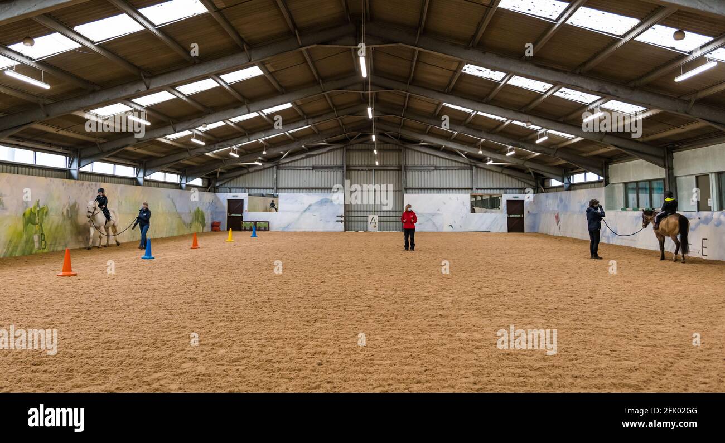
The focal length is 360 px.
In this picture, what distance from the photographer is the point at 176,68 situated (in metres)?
12.3

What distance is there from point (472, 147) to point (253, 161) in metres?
16.3

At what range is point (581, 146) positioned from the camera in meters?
19.7

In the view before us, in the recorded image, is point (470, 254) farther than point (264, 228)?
No

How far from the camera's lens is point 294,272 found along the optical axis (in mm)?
9039

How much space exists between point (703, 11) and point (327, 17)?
9.81m

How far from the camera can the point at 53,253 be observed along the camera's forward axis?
13164mm

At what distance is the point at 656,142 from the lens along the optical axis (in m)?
15.9

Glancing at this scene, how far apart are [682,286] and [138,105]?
1832cm

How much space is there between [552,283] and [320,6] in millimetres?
10378

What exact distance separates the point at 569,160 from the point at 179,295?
21720 millimetres

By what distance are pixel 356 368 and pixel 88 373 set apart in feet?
7.59

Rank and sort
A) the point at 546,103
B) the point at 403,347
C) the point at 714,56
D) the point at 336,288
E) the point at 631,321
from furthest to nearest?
the point at 546,103 → the point at 714,56 → the point at 336,288 → the point at 631,321 → the point at 403,347

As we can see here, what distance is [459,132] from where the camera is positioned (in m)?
23.0

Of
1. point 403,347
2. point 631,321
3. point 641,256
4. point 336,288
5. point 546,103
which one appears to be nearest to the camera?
point 403,347

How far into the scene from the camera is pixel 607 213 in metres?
18.0

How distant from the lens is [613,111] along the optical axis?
46.8 ft

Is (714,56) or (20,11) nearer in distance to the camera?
(20,11)

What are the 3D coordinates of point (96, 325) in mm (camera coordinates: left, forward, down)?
(3334, 4523, 1308)

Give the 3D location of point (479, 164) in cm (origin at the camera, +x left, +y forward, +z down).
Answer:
(-951, 2936, -468)

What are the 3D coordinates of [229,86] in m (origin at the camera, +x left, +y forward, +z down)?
(5.54, 15.02, -5.65)

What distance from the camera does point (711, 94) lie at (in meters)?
11.1

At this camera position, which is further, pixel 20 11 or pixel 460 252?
pixel 460 252
